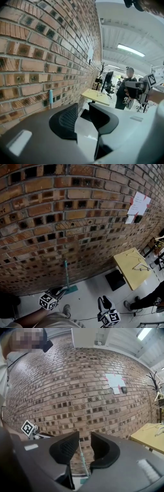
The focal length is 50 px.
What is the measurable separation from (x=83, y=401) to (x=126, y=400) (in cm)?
59.4

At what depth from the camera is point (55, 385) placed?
20.92 inches

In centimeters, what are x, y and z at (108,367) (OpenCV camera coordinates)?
(38.3, -63.7, 51.6)

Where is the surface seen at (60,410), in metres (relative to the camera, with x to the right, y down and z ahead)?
(-0.246, 0.003, 0.520)

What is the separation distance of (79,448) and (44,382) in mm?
997

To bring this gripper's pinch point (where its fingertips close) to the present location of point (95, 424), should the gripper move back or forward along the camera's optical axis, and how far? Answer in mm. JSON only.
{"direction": "forward", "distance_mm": 396}

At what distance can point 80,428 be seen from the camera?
508mm

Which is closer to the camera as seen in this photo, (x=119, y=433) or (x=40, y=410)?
(x=119, y=433)

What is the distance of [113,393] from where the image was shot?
0.506m

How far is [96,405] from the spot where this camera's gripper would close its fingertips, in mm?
442

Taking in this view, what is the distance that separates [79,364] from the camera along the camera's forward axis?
0.530m

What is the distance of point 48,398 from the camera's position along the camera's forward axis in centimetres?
52.9

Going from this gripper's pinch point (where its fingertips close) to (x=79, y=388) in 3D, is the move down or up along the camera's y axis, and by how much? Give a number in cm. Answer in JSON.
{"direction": "up", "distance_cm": 29.2}

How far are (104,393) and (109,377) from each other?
26.0 centimetres

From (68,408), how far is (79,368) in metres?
0.557

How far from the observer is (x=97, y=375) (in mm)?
518

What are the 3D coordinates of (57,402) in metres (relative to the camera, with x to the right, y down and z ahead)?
(-0.287, -0.081, 0.524)

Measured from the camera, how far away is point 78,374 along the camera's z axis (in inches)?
20.68

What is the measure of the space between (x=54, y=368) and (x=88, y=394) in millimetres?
671

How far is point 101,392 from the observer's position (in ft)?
1.677

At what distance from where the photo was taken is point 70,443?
79mm

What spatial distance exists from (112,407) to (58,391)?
0.675 metres

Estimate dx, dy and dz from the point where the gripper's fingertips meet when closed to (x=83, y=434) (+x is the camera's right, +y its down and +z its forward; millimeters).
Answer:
(14, 219, 397)
